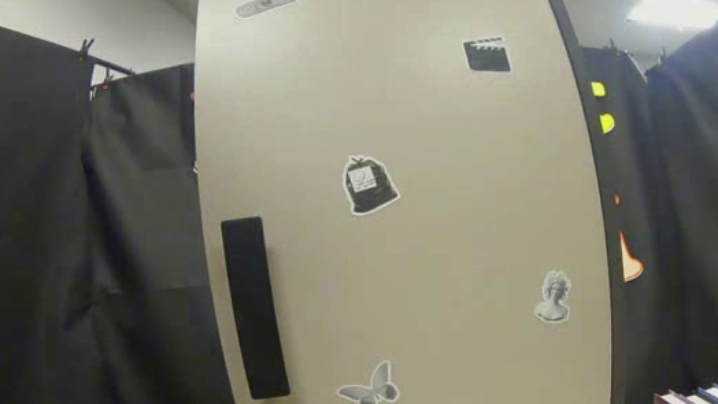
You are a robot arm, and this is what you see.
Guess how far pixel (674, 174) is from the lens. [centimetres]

Close to 100.7 cm.

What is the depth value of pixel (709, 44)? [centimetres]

I'd say 85.8 cm.

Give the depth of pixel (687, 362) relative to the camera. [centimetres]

About 84.3 cm from the camera.

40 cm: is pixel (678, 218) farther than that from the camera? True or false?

True

